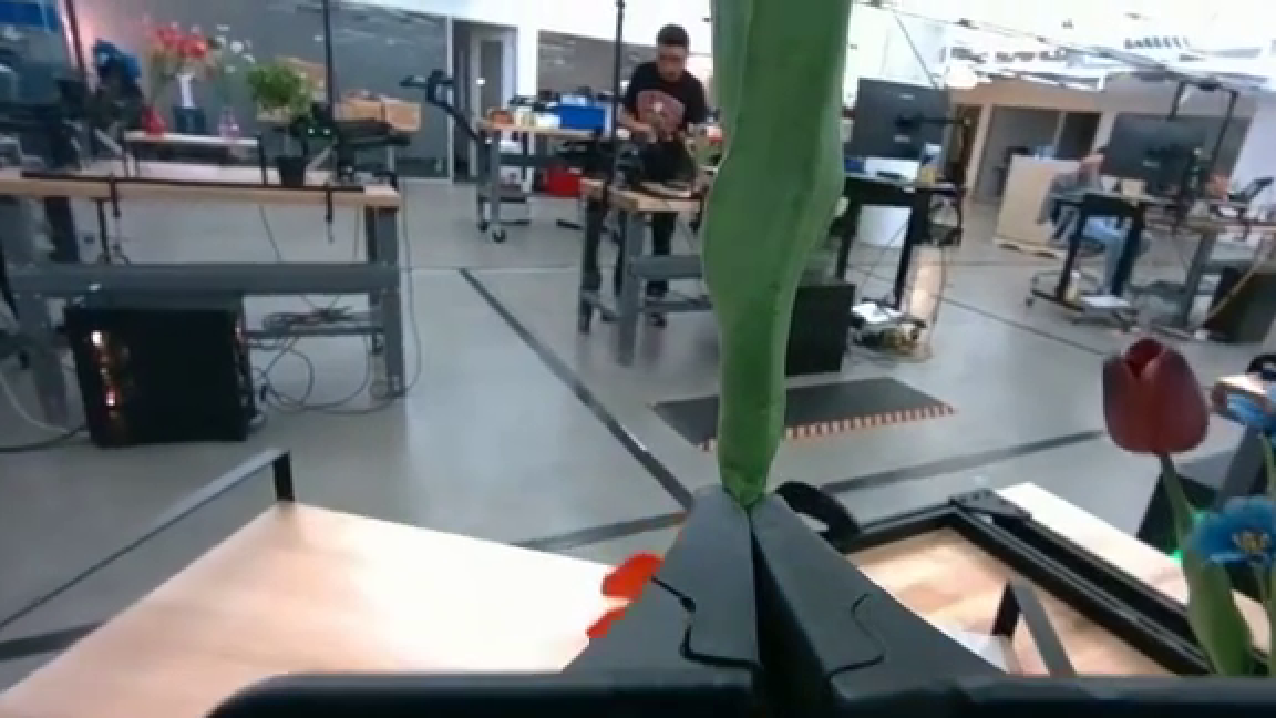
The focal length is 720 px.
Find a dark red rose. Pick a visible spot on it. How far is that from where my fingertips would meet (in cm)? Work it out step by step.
Where the fingertips would meet: pixel (748, 530), depth ≈ 11.0 cm
Dark red rose: pixel (1155, 399), depth ≈ 28.0 cm
Ahead = object depth − fingertip depth = 28.0 − 11.0 = 17.0 cm
Right of the fingertips ≈ 17.6 cm
Down from the fingertips ≈ -2.1 cm
Distance = √(ahead² + right² + down²) = √(17.0² + 17.6² + (-2.1)²) = 24.6 cm
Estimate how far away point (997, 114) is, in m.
5.345
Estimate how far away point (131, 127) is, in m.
2.627
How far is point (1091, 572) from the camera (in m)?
0.672
